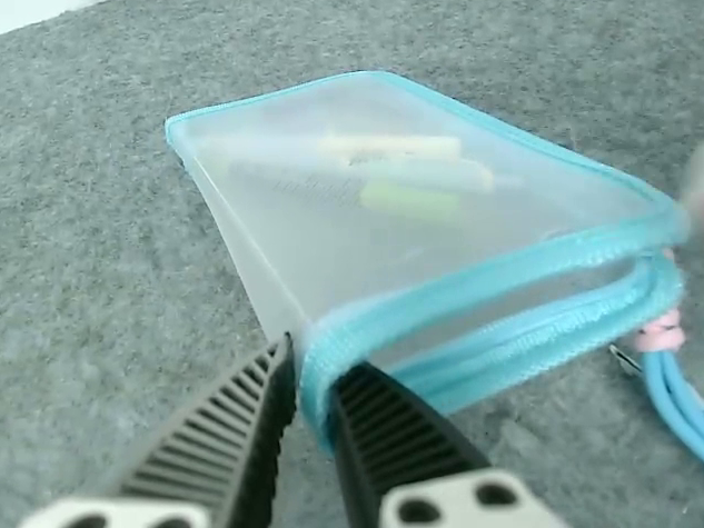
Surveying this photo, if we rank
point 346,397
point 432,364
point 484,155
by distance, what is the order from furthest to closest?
point 484,155 > point 432,364 > point 346,397

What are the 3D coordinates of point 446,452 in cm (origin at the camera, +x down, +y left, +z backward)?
(3.1, -1.6, -8.4)

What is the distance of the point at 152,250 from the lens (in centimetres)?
21.8

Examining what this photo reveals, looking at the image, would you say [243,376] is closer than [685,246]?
Yes

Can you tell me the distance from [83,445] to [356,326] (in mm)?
132

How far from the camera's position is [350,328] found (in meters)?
0.112

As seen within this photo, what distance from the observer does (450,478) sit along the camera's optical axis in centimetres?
7.7

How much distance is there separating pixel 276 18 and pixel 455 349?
0.249 meters

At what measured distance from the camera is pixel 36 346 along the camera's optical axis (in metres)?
0.202

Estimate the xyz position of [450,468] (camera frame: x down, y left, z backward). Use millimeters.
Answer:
(33, -16, -80)

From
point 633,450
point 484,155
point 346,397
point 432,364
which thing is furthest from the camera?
point 484,155

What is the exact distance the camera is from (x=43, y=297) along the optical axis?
21.2 centimetres

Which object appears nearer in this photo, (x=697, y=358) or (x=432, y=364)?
(x=432, y=364)

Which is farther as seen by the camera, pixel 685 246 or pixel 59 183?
pixel 59 183

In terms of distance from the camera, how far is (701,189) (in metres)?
0.207

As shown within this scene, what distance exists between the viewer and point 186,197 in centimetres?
23.0

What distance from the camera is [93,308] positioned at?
0.208m

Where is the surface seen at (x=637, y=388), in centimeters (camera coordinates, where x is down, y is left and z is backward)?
(4.3, -10.0, -17.6)

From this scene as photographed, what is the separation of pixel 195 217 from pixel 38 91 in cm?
14.0

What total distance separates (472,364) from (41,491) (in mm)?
158

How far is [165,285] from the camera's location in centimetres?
21.0

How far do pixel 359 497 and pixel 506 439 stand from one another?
0.106m

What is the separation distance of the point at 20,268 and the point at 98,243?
0.114 feet
